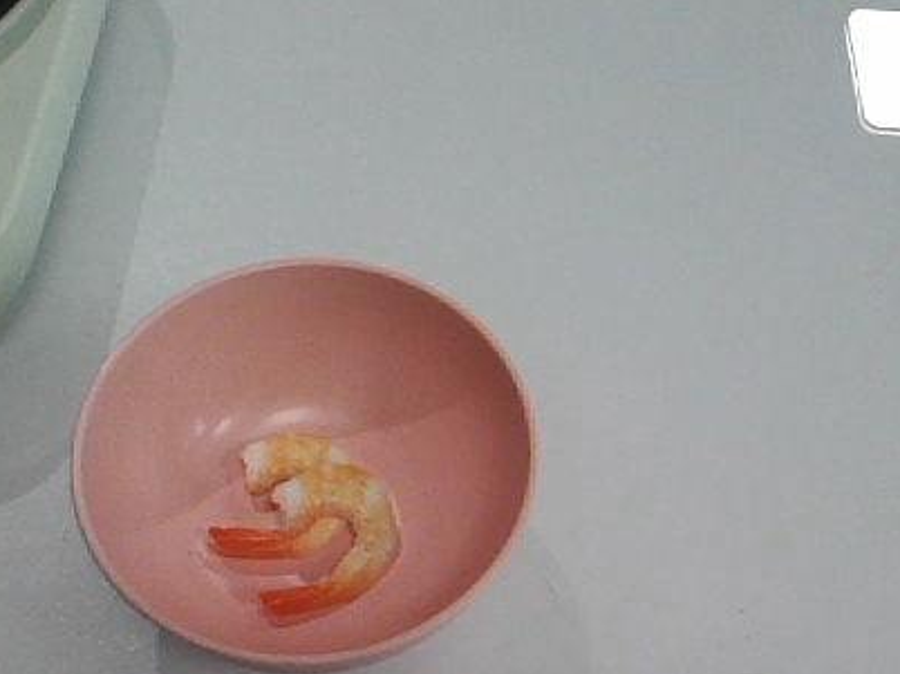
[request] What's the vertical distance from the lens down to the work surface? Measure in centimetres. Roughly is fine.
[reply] 34
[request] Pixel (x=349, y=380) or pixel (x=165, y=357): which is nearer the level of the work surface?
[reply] pixel (x=349, y=380)
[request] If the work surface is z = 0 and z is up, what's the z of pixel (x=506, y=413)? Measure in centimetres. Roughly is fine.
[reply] 5
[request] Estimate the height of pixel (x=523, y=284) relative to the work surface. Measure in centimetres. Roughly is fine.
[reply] 0
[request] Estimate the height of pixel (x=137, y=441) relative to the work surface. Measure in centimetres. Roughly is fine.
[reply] 4
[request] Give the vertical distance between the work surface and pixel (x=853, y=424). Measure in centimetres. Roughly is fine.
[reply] 0
